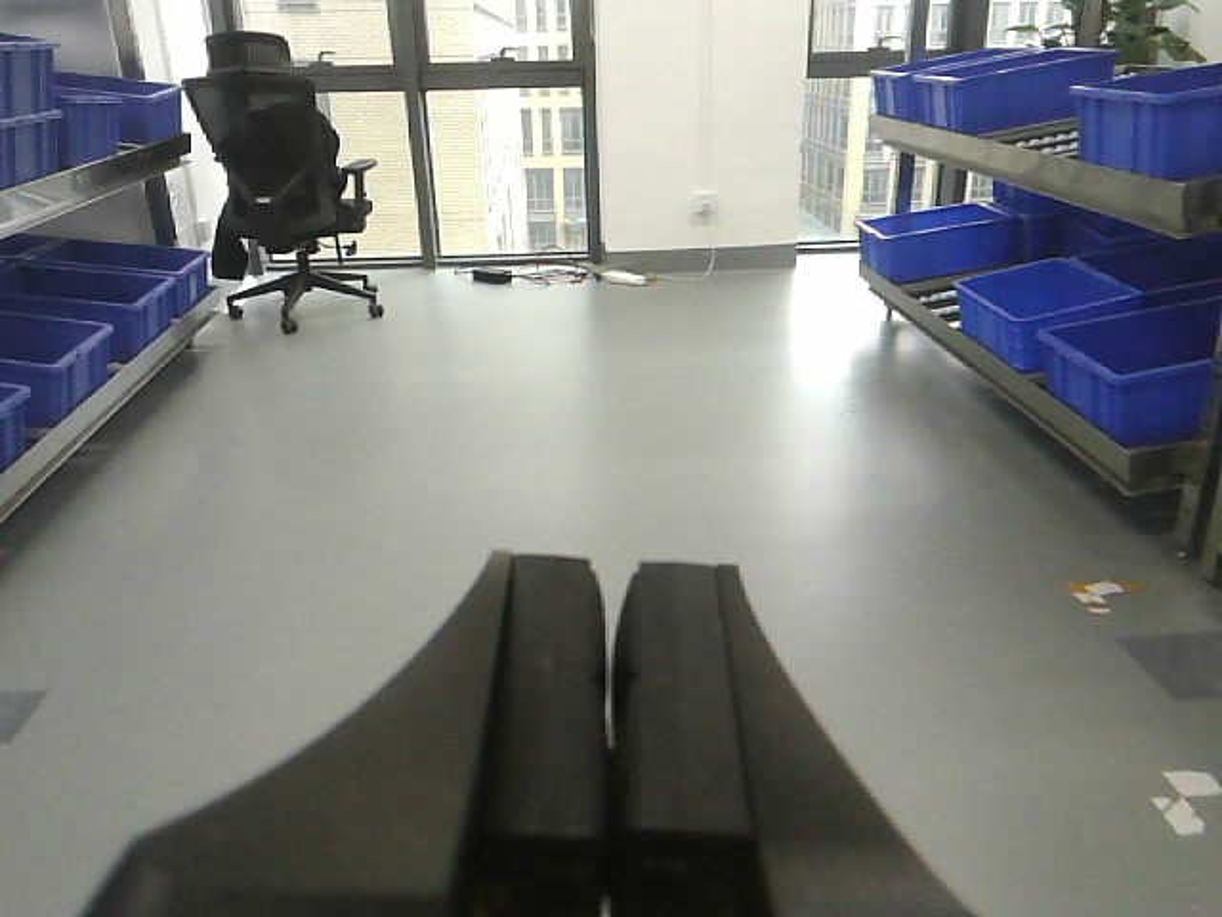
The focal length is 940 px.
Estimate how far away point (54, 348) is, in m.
2.400
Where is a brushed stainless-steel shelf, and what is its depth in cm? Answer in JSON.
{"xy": [1051, 170], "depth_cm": 215.5}
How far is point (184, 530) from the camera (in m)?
2.158
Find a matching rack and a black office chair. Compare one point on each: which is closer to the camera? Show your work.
Matching rack: pixel (77, 176), depth ≈ 240.3 cm
Black office chair: pixel (289, 172), depth ≈ 359.2 cm
Depths: 240.3 < 359.2
Answer: matching rack
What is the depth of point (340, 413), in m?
2.831
